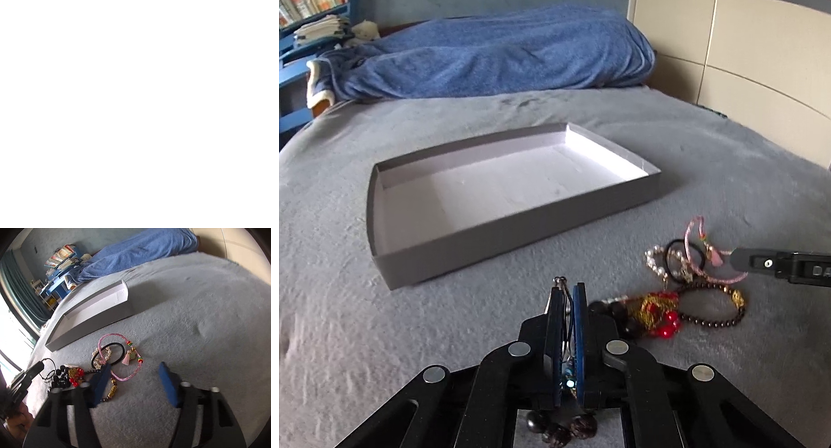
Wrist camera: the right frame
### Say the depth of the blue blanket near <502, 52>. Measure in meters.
Its depth is about 0.853 m.

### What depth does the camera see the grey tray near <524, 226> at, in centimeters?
Around 21.8 cm.

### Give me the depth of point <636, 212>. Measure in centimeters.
Close to 28.5 cm.

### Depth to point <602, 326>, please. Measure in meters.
I'd say 0.084 m.

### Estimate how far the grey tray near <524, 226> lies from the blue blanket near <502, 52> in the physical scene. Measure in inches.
Somewhere around 35.8 in.

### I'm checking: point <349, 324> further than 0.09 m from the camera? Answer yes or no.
Yes.

